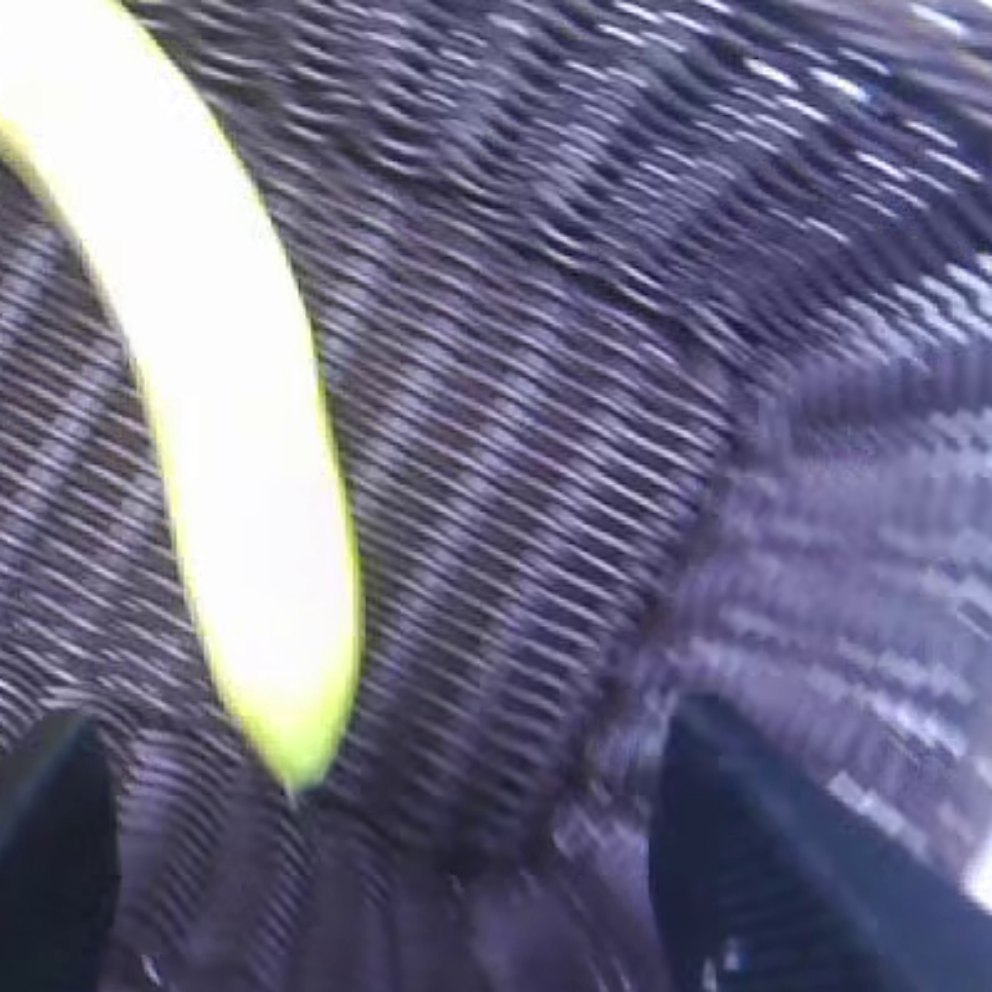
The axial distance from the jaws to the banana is 0.160 metres.
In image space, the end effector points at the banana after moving up.
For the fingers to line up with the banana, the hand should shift 0.060 metres left.
